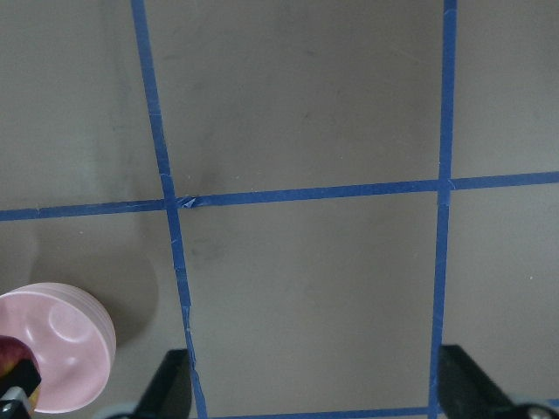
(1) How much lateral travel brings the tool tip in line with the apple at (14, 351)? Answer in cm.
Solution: Looks like 20.4 centimeters to the left.
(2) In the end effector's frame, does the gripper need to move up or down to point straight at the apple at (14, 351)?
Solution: Move down.
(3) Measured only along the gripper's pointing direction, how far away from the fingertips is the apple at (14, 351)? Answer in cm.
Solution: Approximately 12.1 centimeters.
